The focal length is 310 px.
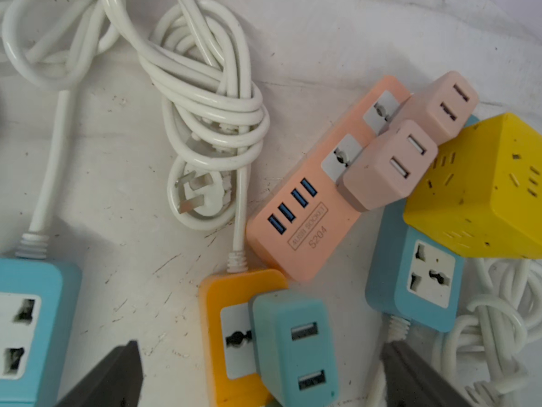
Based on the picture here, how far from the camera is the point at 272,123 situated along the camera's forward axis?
232mm

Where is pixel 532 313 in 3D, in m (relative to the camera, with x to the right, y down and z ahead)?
(0.202, 0.079, 0.255)

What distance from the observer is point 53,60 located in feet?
0.619

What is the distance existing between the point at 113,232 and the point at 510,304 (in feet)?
0.907

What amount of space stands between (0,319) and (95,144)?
0.326ft

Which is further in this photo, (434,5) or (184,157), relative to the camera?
(434,5)

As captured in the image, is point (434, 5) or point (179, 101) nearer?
point (179, 101)

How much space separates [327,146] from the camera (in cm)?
20.8

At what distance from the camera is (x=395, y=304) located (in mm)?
206

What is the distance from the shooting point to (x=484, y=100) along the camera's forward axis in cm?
31.1

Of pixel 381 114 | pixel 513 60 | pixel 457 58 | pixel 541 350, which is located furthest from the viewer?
pixel 513 60

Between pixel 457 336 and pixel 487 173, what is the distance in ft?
0.347

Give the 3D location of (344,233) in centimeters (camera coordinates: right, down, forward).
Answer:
(4.6, 1.7, 20.2)

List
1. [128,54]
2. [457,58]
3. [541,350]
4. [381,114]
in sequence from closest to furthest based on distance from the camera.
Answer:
[128,54] → [381,114] → [541,350] → [457,58]

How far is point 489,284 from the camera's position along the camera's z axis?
23.5 cm

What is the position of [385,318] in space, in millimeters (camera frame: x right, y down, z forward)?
(83, 78, 236)

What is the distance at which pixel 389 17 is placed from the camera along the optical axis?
289 millimetres

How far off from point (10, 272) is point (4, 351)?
0.033 m

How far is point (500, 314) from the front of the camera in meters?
0.228

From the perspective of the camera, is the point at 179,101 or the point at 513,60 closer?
the point at 179,101

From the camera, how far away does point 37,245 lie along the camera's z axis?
0.161m

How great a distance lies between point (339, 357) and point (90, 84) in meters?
0.238

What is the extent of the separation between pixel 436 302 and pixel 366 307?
0.149ft
